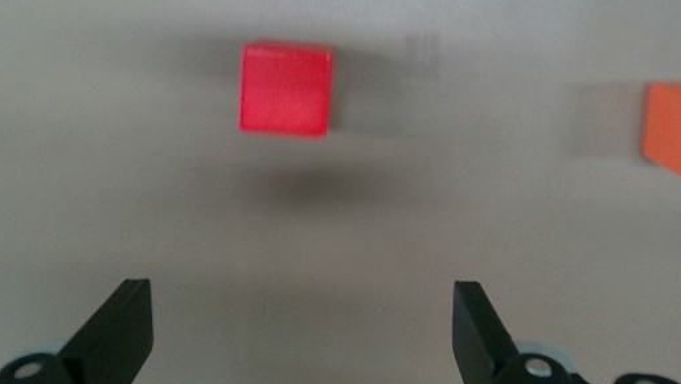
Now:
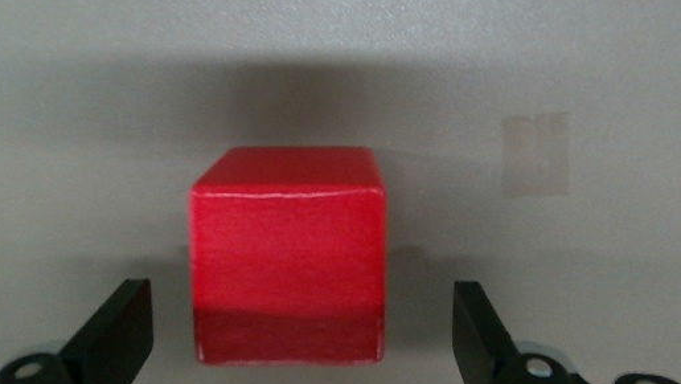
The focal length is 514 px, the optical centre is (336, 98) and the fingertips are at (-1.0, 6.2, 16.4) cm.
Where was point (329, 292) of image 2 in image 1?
[303, 99]
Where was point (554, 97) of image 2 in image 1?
[434, 26]
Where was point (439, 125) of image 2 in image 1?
[370, 36]
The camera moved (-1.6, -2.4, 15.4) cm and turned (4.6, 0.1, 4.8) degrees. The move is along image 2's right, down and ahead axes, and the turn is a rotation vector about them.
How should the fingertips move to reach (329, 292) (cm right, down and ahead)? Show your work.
In image 1: (303, 99)
Lens distortion: small
With the camera's turn undone = (303, 99) rotated by (-4.6, -0.1, -4.8) degrees = (304, 143)
Shift in y = 143 - 292 = -149 px
Pixels from centre = 143 - 98 = 45 px
Depth = (focal length · move down - pixels from centre · move ahead) / shift = (514 · (-2.4) - 45 · 15.4) / (-149) = (-1233.6 - 693) / (-149) = -1926.6 / (-149) = 12.9 cm
Right of the camera = (x - centre x) · depth / focal length = (329 - 336) · 12.9 / 514 = -0.2 cm
Down from the camera = (y - centre y) · depth / focal length = (292 - 98) · 12.9 / 514 = 4.9 cm
From the fingertips = (right, down, depth) - fingertips = (-0.2, 4.9, 12.9) - (-1.0, 6.2, 16.4) = (0.8, -1.3, -3.5) cm
If I closed now, would that point be between the fingertips? maybe
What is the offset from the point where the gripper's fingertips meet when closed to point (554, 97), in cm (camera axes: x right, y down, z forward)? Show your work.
In image 1: (434, 26)
Lens distortion: small
With the camera's turn undone = (434, 26) rotated by (-4.6, -0.1, -4.8) degrees = (428, 60)
Shift in x = 428 - 554 = -126 px
Pixels from centre = 428 - 336 = 92 px
Depth = (focal length · move right - pixels from centre · move ahead) / shift = (514 · (-1.6) - 92 · 15.4) / (-126) = (-822.4 - 1416.8) / (-126) = -2239.2 / (-126) = 17.8 cm
Right of the camera = (x - centre x) · depth / focal length = (554 - 336) · 17.8 / 514 = 7.5 cm
Down from the camera = (y - centre y) · depth / focal length = (97 - 98) · 17.8 / 514 = 0.0 cm
From the fingertips = (right, down, depth) - fingertips = (7.5, 0.0, 17.8) - (-1.0, 6.2, 16.4) = (8.5, -6.2, 1.4) cm
If I closed now, would that point be between the fingertips? no
